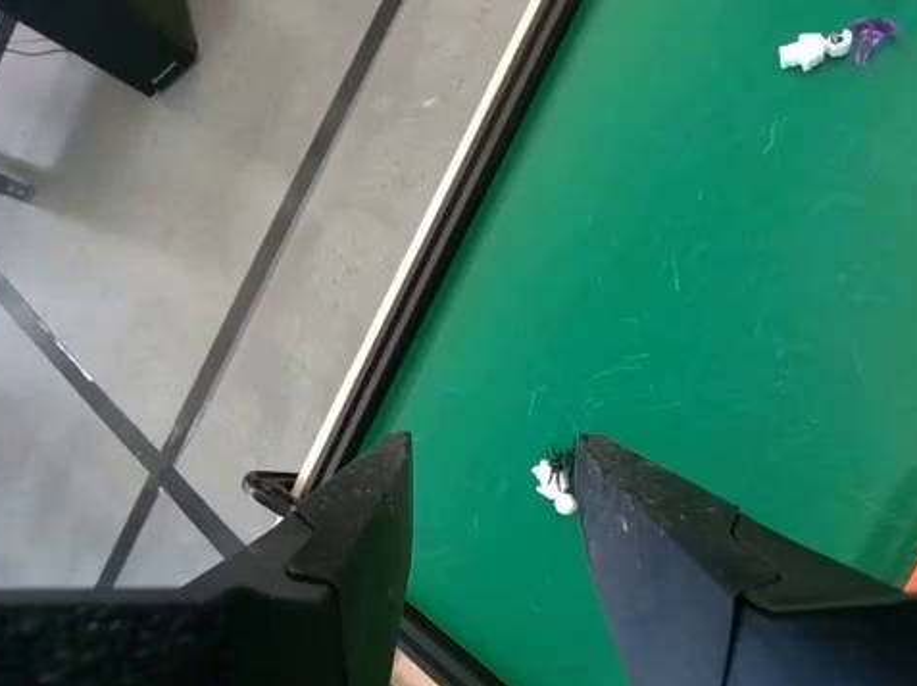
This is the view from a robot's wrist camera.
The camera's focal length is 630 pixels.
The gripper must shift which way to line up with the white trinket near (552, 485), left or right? right
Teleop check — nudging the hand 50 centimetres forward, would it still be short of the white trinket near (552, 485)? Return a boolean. false
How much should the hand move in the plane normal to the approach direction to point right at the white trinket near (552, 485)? 5.8 centimetres to the right; 15.1 centimetres down
